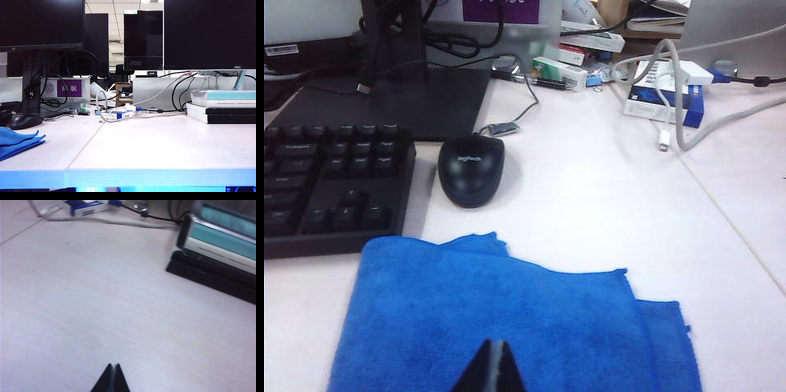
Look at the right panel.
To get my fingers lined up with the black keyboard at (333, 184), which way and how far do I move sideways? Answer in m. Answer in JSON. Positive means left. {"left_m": 0.152}
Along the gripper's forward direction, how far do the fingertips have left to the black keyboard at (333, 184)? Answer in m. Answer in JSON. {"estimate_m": 0.201}
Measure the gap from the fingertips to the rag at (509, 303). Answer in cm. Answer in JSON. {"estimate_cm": 12.7}
